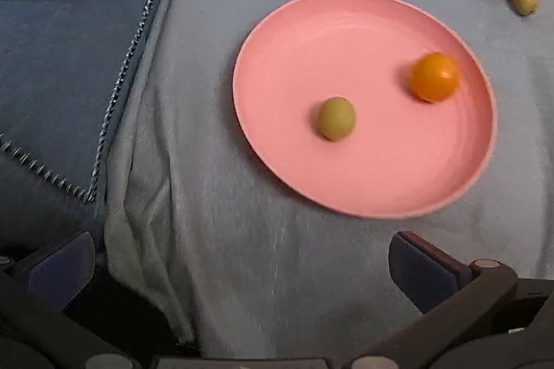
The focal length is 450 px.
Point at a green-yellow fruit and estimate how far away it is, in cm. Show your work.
Pixel: (337, 118)
Edges: (336, 97), (336, 142)
Apparent size = 142 - 97 = 45 px
Real size ~ 3.2 cm
Distance = focal length * real size / apparent size = 450 * 3.2 / 45 = 32.0 cm
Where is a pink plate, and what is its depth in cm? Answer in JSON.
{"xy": [378, 181], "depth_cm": 30.4}
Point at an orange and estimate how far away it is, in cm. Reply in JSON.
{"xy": [434, 77], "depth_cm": 31.7}
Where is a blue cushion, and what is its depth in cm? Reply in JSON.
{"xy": [13, 59], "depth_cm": 20.7}
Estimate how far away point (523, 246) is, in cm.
27.7
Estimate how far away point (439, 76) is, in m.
0.316
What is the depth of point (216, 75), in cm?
33.8
